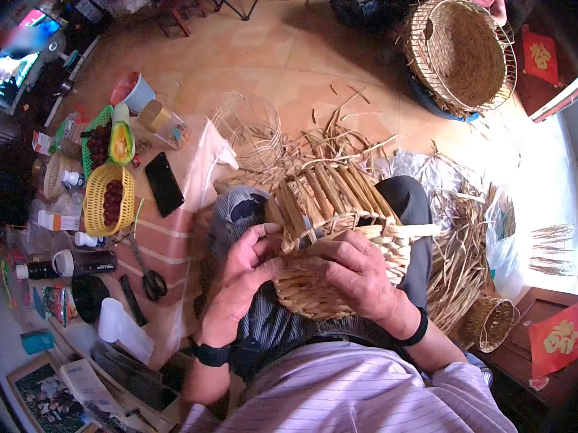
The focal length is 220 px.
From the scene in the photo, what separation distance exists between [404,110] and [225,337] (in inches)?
43.15

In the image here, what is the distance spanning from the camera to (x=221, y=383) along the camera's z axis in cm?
25.7

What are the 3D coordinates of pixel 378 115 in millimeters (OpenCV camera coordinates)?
(410, -453, 868)

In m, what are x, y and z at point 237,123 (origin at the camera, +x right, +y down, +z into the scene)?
(-0.253, -0.467, 1.015)

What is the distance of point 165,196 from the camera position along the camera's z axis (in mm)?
477

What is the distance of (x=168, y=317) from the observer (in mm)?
488

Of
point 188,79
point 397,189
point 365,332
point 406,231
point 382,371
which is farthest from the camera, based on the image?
point 188,79

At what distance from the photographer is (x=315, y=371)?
26.0 cm

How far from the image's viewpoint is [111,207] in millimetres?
480

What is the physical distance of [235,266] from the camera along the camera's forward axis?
28.6cm

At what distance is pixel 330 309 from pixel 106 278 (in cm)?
62.4

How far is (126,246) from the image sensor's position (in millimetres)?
474

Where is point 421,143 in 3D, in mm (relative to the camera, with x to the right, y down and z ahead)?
(605, -333, 839)

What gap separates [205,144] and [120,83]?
1.018 m

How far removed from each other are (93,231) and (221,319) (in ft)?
1.654

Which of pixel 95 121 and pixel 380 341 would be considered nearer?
pixel 380 341

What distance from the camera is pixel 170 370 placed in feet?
1.583

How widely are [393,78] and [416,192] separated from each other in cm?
81.6

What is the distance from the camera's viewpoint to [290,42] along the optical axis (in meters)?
0.897

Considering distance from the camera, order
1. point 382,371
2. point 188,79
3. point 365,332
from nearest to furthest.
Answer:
point 382,371, point 365,332, point 188,79

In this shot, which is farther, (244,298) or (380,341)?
(380,341)

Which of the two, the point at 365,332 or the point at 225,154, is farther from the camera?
the point at 225,154

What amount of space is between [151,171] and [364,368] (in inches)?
24.35
